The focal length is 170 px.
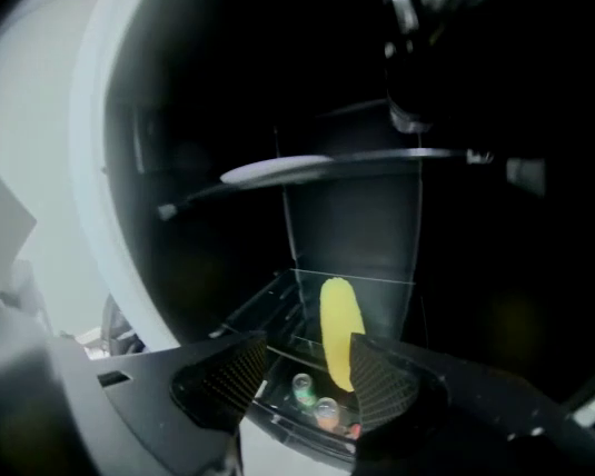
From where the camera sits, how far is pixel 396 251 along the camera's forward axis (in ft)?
0.968

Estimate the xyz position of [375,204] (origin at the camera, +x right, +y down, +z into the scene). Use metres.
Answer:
(0.146, -0.066, 0.297)

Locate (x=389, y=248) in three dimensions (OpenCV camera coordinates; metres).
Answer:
(0.181, 0.019, 0.301)

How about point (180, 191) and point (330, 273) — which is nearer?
point (180, 191)

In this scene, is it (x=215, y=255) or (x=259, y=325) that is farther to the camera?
(x=259, y=325)

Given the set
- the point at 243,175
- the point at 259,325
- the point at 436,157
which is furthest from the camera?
the point at 259,325

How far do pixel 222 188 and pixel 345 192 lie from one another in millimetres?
230

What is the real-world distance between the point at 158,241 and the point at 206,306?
0.125 m

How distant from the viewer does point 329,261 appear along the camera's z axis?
1.264 ft

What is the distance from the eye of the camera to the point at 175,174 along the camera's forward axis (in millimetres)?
197

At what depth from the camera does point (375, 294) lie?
31.7cm

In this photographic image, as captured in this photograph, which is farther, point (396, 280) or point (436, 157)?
point (396, 280)

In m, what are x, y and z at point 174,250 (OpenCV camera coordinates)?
(-0.170, 0.015, 0.205)

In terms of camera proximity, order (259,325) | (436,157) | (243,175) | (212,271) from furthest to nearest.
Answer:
(259,325) → (212,271) → (243,175) → (436,157)

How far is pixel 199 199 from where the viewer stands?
21.7cm

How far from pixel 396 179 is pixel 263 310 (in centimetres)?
37.7

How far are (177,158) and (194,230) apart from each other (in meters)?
0.104

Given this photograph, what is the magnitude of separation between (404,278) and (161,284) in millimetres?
415

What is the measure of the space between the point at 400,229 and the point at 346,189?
131mm

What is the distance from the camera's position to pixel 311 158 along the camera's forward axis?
0.597ft

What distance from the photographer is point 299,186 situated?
0.376 metres

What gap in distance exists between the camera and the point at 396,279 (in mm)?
306

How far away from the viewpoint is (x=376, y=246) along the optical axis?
315 millimetres
